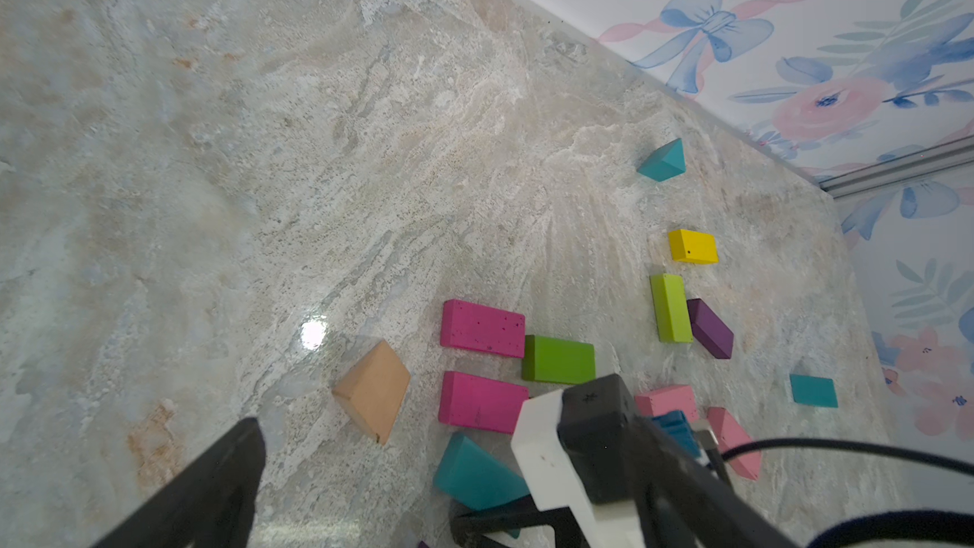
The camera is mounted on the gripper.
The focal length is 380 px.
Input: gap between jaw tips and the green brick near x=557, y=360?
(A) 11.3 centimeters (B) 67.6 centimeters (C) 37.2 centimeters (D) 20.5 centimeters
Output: D
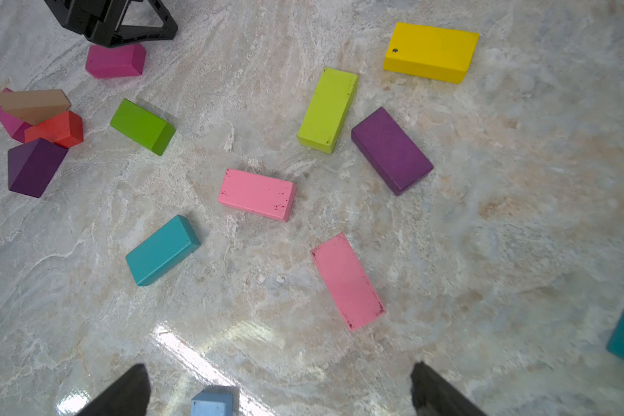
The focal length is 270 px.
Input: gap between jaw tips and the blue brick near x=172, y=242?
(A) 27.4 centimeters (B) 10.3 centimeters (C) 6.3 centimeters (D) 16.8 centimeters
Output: D
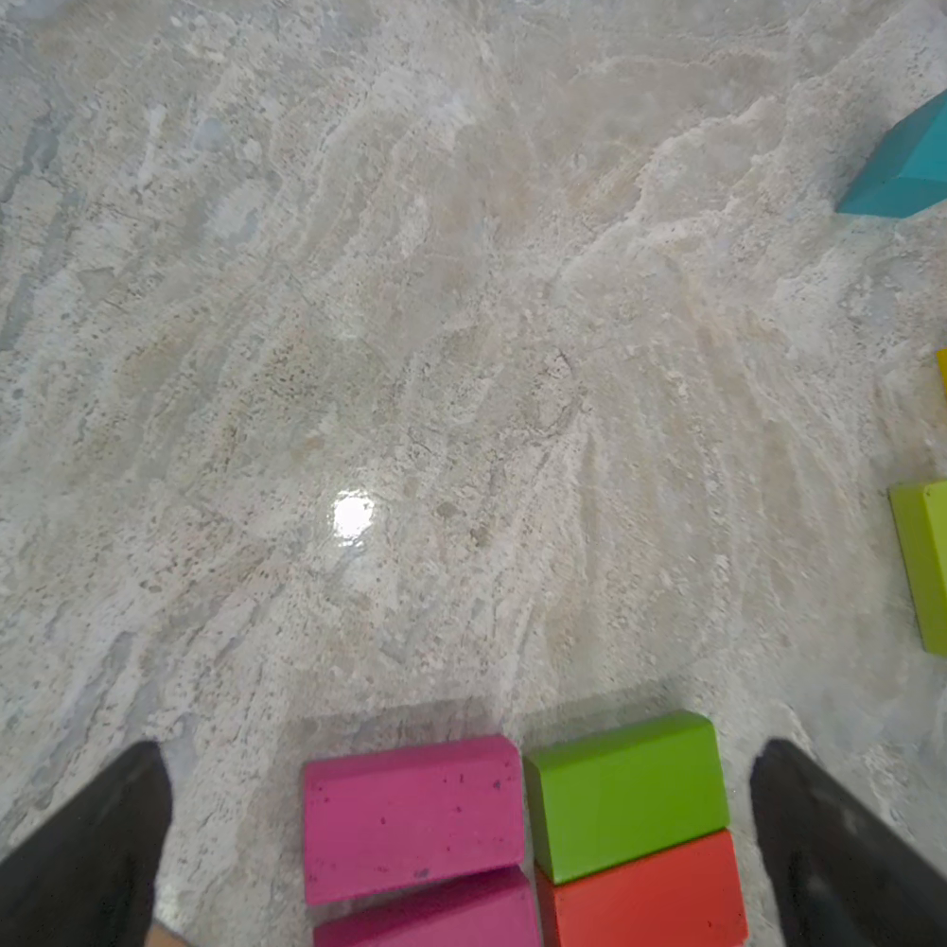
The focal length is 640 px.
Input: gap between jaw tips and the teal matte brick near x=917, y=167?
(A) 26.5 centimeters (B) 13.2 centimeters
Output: A
